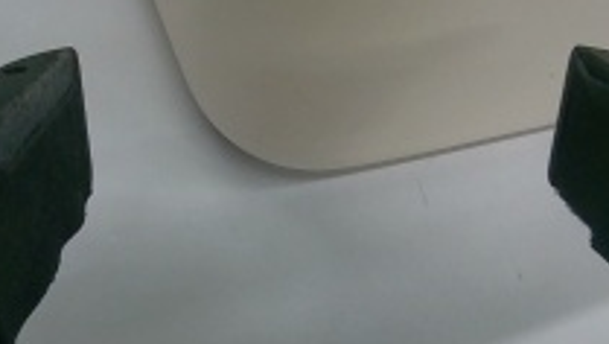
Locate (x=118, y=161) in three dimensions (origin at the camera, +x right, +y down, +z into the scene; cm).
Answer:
(-4.7, -0.3, 15.6)

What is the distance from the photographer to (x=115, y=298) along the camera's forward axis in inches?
5.49

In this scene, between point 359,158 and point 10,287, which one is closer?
point 10,287

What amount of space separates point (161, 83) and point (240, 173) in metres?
0.03

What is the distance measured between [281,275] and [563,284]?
0.08 m

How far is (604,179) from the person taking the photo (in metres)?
0.09

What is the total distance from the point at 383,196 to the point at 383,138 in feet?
0.08

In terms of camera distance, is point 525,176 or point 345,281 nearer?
point 345,281

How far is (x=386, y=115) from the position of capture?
0.14 metres

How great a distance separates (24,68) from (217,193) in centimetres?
7.3

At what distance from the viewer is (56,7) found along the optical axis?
0.18 m

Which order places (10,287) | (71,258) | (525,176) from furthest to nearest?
1. (525,176)
2. (71,258)
3. (10,287)

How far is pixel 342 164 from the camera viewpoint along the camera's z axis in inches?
6.25

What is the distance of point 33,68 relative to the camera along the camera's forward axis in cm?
9.2

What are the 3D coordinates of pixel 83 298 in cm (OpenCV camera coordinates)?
(-4.8, 2.7, 13.8)

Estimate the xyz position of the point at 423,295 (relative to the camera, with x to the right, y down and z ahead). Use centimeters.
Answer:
(2.9, 3.0, 16.1)

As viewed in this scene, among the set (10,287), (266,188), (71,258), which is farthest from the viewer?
(266,188)

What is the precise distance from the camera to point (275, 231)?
6.25 inches

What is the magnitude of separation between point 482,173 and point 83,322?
0.12m

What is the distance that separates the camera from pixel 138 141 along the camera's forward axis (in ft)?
0.53

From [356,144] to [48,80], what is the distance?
0.258 ft

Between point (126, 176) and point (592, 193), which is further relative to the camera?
point (126, 176)

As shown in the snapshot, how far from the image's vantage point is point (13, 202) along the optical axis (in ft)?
0.25
